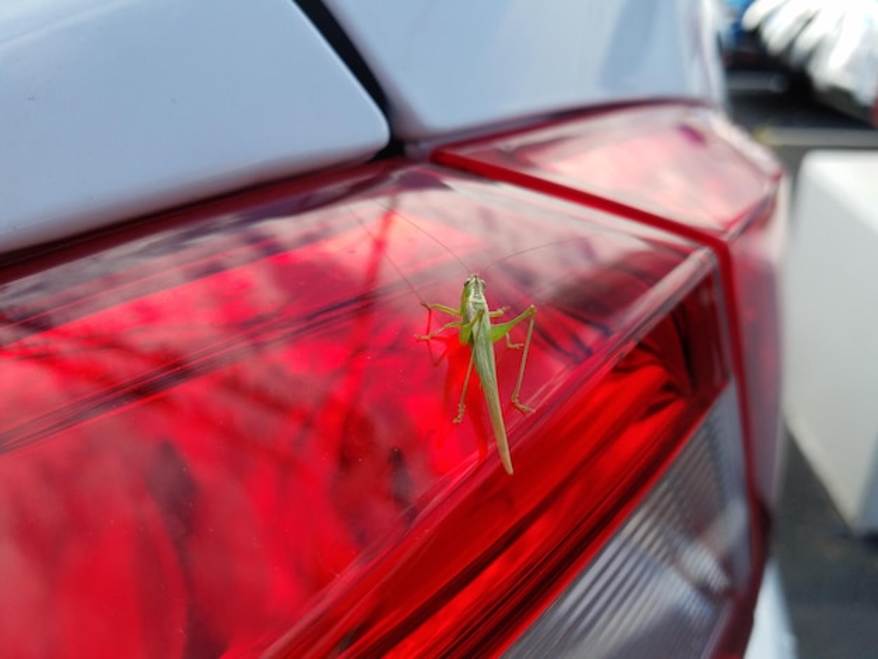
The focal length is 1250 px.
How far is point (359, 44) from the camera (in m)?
0.194
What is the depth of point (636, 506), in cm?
17.7
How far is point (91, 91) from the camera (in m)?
0.168
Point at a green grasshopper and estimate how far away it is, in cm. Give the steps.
Position in the image: (484, 352)
Endpoints: (470, 275), (511, 474)
Span in the image = sqrt((511 - 470)^2 + (474 - 275)^2) = 203 px
Actual span: about 2.7 cm
Depth = focal length * actual span / span in the image = 1250 * 2.7 / 203 = 16.6 cm
